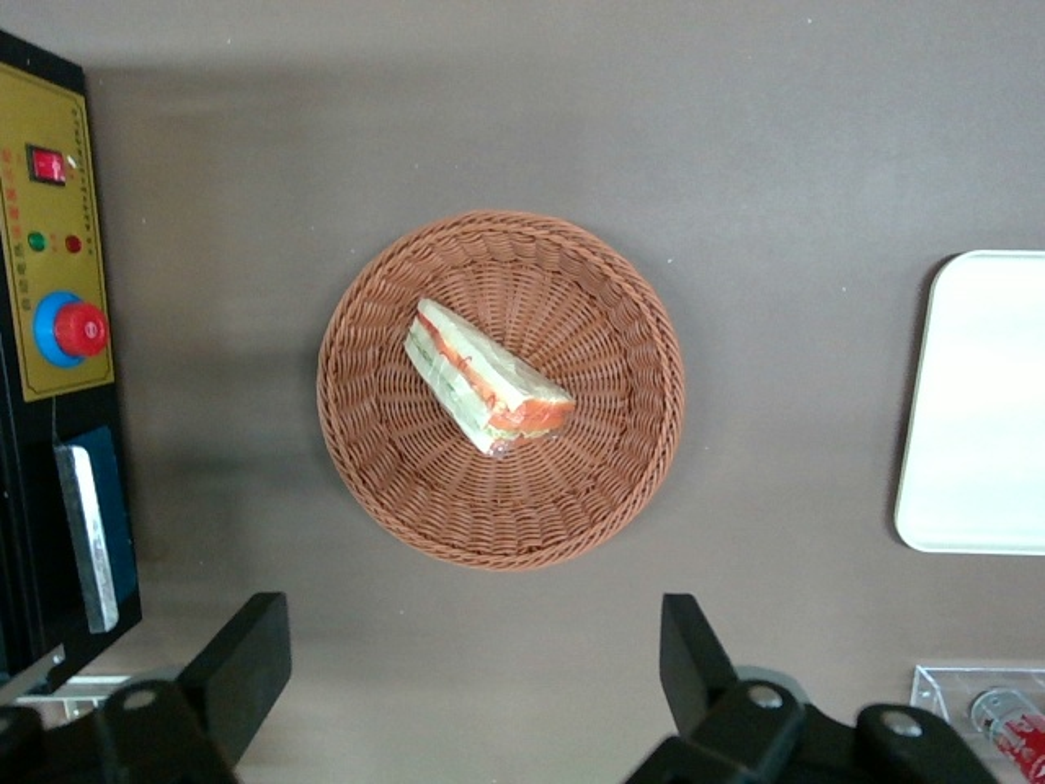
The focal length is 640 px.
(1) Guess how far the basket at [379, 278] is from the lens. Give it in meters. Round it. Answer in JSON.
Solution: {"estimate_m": 0.49}
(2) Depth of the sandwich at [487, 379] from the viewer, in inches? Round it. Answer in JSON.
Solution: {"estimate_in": 18}
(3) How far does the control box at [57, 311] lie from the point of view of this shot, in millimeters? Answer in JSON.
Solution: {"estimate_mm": 473}
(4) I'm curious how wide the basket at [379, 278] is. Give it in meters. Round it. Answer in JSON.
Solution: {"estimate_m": 0.29}
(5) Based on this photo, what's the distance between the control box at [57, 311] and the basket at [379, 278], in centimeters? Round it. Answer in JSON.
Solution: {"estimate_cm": 24}
